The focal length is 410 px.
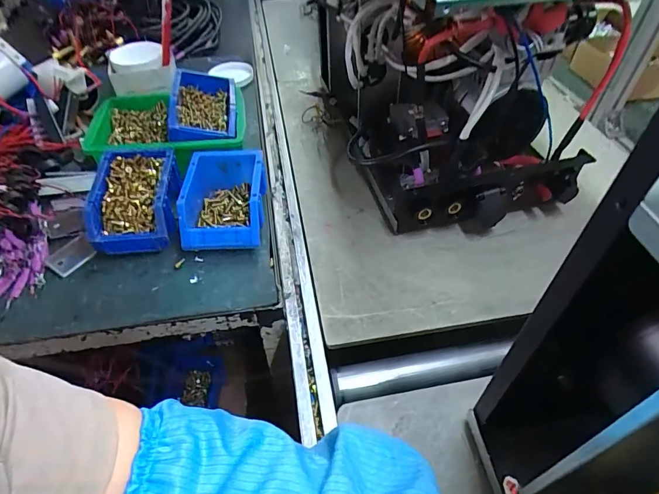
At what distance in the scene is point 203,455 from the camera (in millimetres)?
265

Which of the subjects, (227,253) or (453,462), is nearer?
(453,462)

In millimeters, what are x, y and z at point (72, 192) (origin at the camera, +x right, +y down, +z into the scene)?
(-397, -84, 625)

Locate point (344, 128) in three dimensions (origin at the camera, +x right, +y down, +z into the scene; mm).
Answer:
(29, -229, 784)

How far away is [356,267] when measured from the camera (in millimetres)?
593

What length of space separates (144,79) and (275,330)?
49.5cm

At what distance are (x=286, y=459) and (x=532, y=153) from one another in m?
0.648

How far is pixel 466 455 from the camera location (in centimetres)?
41.9

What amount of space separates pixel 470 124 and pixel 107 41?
89.0cm

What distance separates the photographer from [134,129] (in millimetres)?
707

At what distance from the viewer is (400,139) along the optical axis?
2.100 feet

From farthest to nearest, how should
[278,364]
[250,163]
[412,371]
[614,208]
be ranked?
1. [278,364]
2. [250,163]
3. [412,371]
4. [614,208]

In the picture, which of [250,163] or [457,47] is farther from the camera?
[250,163]

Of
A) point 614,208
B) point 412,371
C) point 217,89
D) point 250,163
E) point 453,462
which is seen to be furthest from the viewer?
point 217,89

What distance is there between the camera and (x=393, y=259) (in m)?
0.593

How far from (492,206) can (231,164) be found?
1.306ft

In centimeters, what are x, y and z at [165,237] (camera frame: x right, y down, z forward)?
(-22.2, -1.2, 54.8)

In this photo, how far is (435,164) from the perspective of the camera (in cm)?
66.8

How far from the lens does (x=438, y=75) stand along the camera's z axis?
1.846 feet

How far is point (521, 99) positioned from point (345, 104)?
0.322 m

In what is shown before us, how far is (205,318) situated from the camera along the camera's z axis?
0.505 m

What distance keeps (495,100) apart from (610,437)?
0.489m
